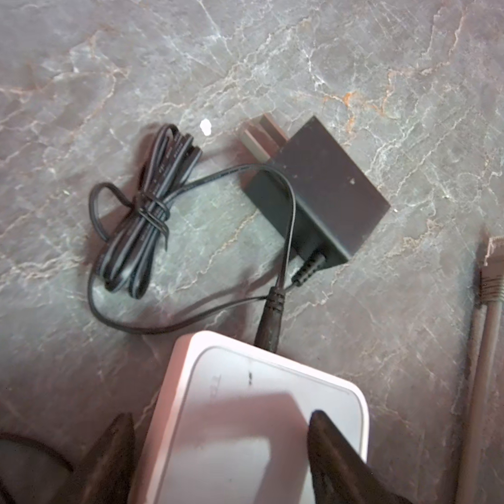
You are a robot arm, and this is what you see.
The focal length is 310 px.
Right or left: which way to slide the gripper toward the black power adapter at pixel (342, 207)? Easy: right.
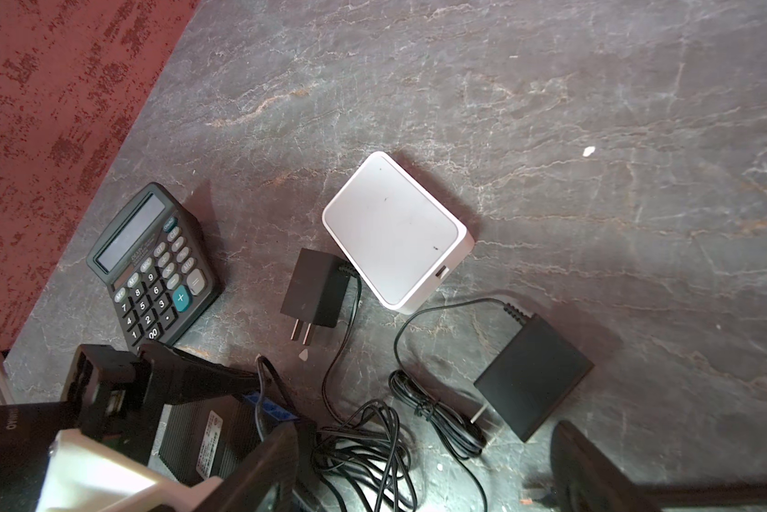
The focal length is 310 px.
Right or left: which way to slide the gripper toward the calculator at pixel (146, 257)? Easy: left.
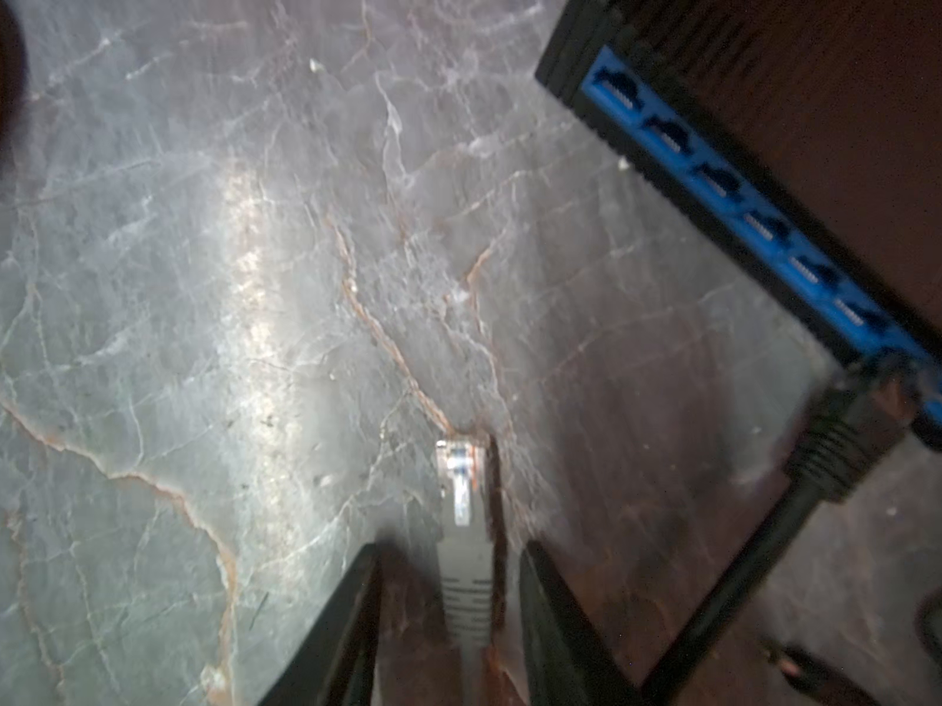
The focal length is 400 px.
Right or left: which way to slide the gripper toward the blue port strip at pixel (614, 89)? Easy: right.
